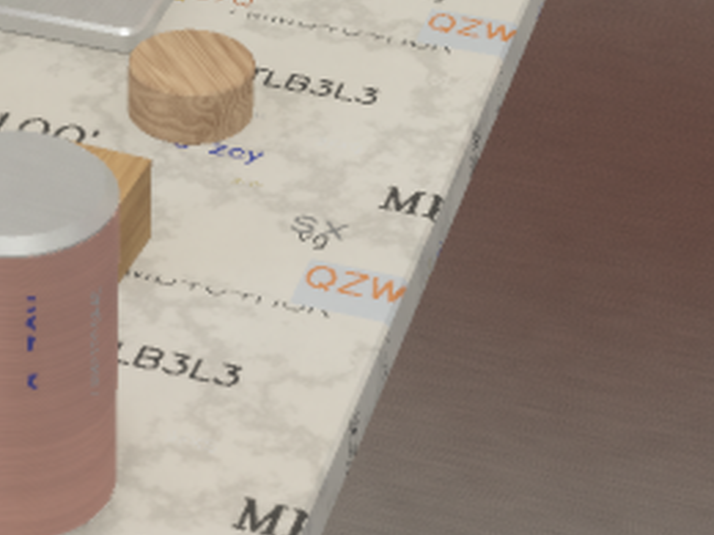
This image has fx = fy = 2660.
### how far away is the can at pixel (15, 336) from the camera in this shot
Approximately 79.7 cm

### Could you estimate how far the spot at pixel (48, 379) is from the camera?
Approximately 81.0 cm

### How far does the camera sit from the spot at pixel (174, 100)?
Approximately 103.6 cm

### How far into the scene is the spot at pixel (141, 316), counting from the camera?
Approximately 95.5 cm

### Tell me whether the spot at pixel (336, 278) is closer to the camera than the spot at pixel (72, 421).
No

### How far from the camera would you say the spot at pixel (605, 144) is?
Approximately 239.1 cm

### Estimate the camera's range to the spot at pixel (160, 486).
Approximately 88.0 cm

